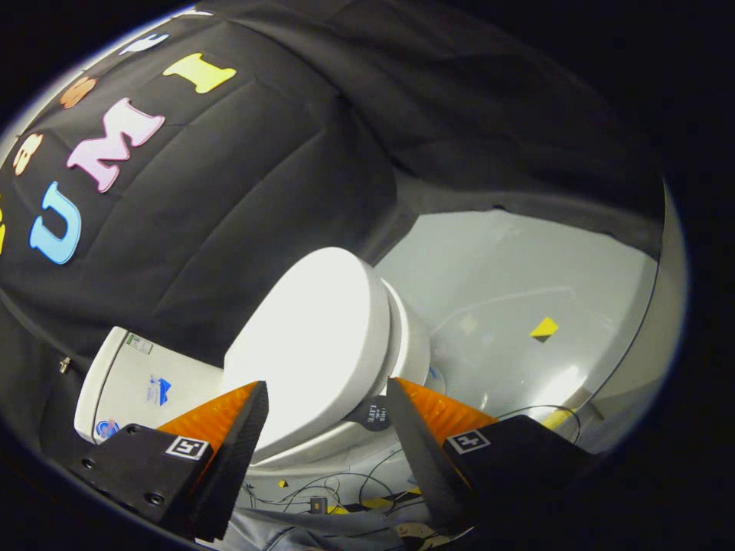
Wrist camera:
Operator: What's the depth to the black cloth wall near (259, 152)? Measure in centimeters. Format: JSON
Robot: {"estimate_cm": 65.6}
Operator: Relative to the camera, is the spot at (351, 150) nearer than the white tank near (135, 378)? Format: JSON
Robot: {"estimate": false}
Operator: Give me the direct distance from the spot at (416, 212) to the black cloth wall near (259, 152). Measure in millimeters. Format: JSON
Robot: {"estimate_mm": 639}
